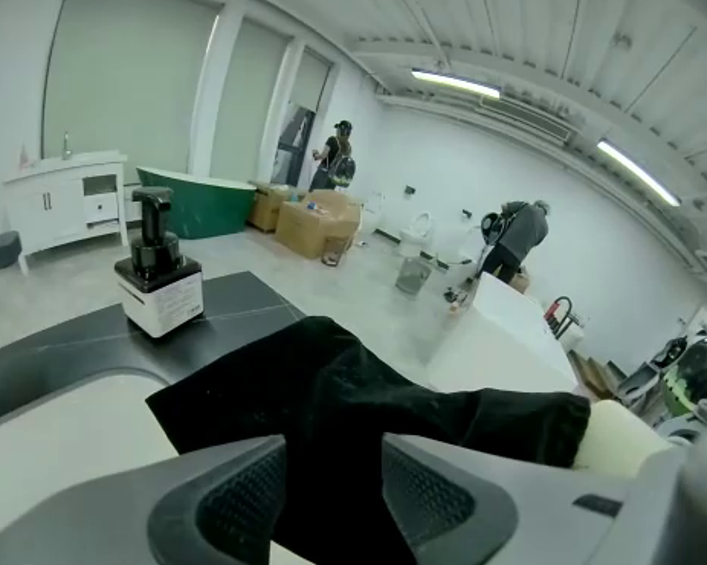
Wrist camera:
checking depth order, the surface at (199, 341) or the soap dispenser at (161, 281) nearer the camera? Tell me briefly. The soap dispenser at (161, 281), I think.
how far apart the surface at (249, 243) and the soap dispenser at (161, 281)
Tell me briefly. I get 2.38 meters.
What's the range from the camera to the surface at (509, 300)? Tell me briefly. Approximately 1.70 meters.
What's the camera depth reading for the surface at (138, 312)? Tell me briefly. Somewhere near 0.17 meters.
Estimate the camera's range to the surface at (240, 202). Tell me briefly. Approximately 2.31 meters.
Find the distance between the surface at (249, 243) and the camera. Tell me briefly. It's about 2.33 meters away.
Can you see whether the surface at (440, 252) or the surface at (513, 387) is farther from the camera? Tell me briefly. The surface at (440, 252) is deeper.
